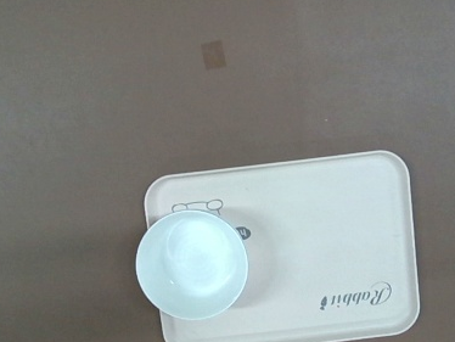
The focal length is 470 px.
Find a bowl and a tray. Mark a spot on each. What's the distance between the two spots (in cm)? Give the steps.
Bowl: at (190, 264), depth: about 54.1 cm
Tray: at (346, 252), depth: about 55.3 cm
Offset in the image plane: about 18.1 cm
Depth offset = 55.3 - 54.1 = 1.2 cm
Total distance = sqrt(offset in the image plane^2 + depth offset^2) = sqrt(18.1^2 + 1.2^2) = 18.1 cm
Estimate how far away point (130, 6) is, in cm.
52.6
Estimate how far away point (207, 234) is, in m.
0.534
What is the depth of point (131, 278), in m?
0.558
